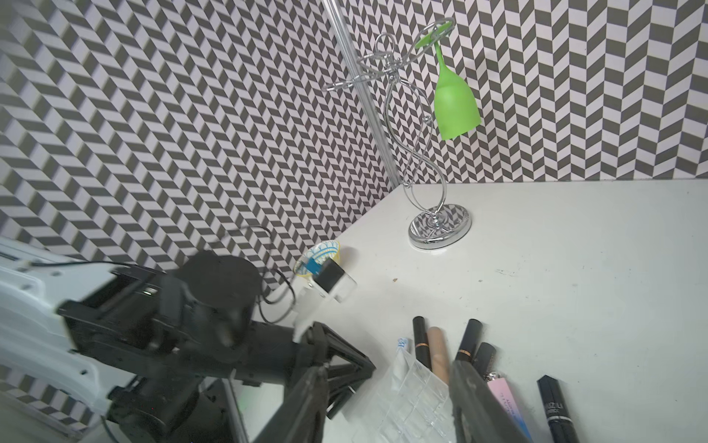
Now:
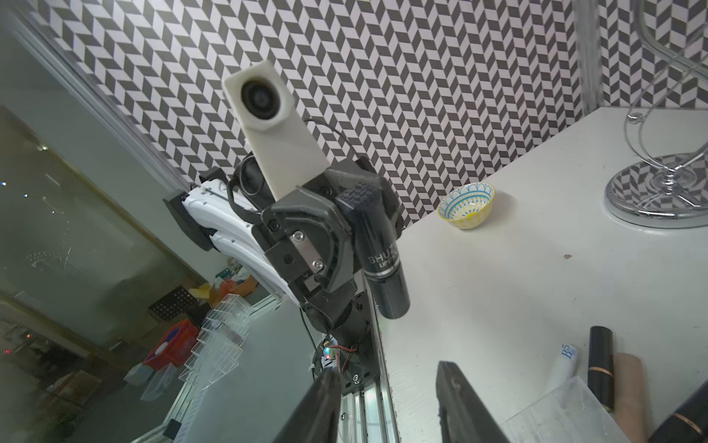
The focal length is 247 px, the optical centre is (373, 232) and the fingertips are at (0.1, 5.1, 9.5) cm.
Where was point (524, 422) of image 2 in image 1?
[382, 413]
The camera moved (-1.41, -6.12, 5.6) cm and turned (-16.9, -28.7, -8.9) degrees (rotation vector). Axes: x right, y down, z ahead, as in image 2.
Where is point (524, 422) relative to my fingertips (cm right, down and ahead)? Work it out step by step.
Match in image 1: (382, 413)
Lens distortion: small
With the camera's turn undone = (382, 413) rotated by (16.9, 28.7, 8.9) degrees = (484, 340)
Shift in y = 340 - 422 = -82 px
Pixels from centre = 340 - 232 = 108 px
Depth = (focal length * move down - pixels from centre * move ahead) / shift = (247 * (-6.12) - 108 * 5.6) / (-82) = (-1511.64 - 604.8) / (-82) = -2116.44 / (-82) = 25.8 cm
Right of the camera ≈ 15.6 cm
Down from the camera ≈ 18.6 cm
Offset = (right, down, depth) - fingertips = (15.6, 18.6, 25.8) - (0.1, 5.1, 9.5) = (15.5, 13.5, 16.3) cm
Between the fingers? no
